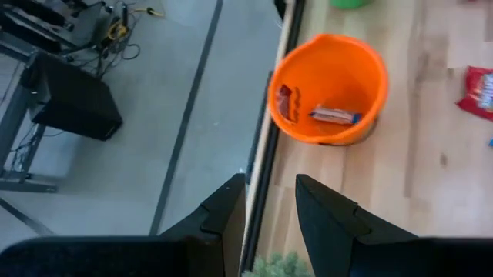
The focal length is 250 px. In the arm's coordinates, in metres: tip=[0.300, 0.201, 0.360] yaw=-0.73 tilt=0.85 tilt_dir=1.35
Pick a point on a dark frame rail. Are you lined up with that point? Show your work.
Dark frame rail: pixel (265, 154)
Spot straight below the gripper: (363, 221)
Gap right in the image ≈ -0.163 m
Gap up in the image ≈ 0.134 m
Image right, in the arm's axes = (cos(yaw), sin(yaw)) = (cos(-0.73), sin(-0.73)) = (0.745, -0.667)
Image up, in the arm's axes = (-sin(yaw), cos(yaw)) = (0.667, 0.745)
Move = gap right × image right + gap up × image up = -0.163 × (0.745, -0.667) + 0.134 × (0.667, 0.745) = (-0.032, 0.209) m
New position = tip + move = (0.300, 0.201) + (-0.032, 0.209) = (0.268, 0.410) m
Distance to move = √((-0.032)² + 0.209²) = 0.211 m
Lined up (within 0.02 m)? 0.211 ≥ 0.02, so no
